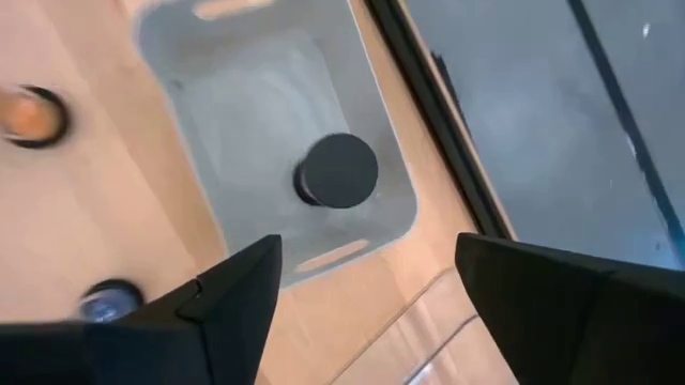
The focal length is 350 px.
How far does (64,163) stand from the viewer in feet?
0.880

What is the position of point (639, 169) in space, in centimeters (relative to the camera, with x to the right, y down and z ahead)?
(128.9, -9.9, 149.7)

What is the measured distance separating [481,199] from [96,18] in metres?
0.360

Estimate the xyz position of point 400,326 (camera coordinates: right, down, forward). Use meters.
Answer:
(0.056, 0.128, 0.333)

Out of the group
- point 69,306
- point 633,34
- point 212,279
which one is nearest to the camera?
point 212,279

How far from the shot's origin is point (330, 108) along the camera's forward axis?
31.4cm

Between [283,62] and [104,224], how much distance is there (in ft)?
0.647

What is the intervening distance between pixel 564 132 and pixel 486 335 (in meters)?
1.348

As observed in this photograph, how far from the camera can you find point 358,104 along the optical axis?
280mm

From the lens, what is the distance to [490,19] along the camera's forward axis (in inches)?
51.93

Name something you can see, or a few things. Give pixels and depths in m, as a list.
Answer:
- black-capped sandglass (335, 170): 0.214 m

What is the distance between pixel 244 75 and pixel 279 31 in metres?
0.049

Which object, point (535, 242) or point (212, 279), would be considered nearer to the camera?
point (212, 279)

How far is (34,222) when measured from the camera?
264mm

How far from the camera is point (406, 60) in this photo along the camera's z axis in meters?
0.316

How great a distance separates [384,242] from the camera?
0.806 ft

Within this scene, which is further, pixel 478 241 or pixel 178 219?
pixel 178 219

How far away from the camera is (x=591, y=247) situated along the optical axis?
1.448 m
